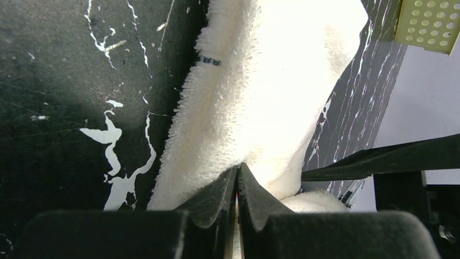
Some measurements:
what's the forward distance to the white towel at (x=279, y=36) from the fingertips along the gripper's axis
Give it in m.
Answer: 0.034 metres
distance left right from fingers to the white towel at (x=279, y=36) (m)?
Answer: right 0.021 metres
Quick one: fingertip distance to the pale green slotted basket at (x=436, y=7) (m)?
Answer: 0.409 metres
